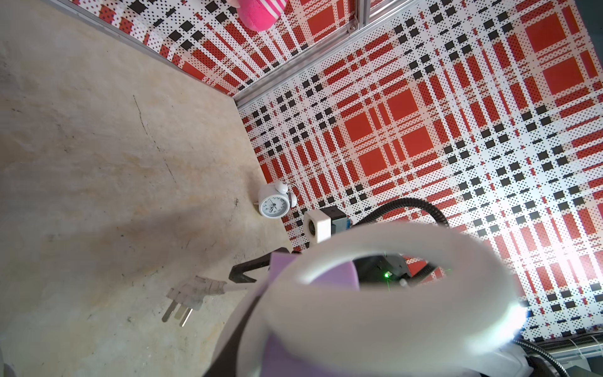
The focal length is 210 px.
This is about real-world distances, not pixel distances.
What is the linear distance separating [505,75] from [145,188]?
2.895 ft

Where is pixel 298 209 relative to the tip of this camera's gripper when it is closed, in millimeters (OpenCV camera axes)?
(-22, 27, 666)

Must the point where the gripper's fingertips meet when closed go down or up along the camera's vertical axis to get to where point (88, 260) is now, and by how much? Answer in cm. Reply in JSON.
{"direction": "down", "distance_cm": 2.2}

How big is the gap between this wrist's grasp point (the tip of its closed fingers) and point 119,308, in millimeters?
252

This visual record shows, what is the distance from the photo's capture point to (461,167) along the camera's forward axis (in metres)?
0.628

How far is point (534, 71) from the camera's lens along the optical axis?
569mm

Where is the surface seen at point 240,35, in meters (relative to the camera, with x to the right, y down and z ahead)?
(-0.161, -0.353, 0.527)

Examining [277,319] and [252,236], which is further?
[252,236]

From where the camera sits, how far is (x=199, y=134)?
0.461 meters

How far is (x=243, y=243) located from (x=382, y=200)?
0.452 metres

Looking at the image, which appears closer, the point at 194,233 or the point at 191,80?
the point at 194,233

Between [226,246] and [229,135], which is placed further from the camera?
[229,135]

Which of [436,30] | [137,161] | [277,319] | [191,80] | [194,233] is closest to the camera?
[277,319]

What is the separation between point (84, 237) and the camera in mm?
223

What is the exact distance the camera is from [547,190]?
581mm

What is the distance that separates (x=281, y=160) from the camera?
0.758 m

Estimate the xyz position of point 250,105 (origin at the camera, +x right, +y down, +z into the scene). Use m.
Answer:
(-0.195, -0.272, 0.762)

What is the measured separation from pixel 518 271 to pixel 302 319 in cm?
84.6

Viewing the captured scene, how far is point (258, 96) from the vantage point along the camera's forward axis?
2.425 ft

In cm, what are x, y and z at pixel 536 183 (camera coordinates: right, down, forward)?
(64.3, -0.9, 58.7)

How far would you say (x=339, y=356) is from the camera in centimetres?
6.1

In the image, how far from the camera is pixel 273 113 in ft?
2.462

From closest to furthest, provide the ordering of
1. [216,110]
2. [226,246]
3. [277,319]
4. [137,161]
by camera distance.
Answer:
[277,319] < [137,161] < [226,246] < [216,110]

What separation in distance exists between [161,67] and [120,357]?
0.456m

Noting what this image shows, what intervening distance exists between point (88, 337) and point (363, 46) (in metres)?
0.814

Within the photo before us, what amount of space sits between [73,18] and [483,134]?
90.0cm

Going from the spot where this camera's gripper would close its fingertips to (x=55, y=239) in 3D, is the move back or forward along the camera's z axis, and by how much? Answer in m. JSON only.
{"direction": "forward", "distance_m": 0.109}
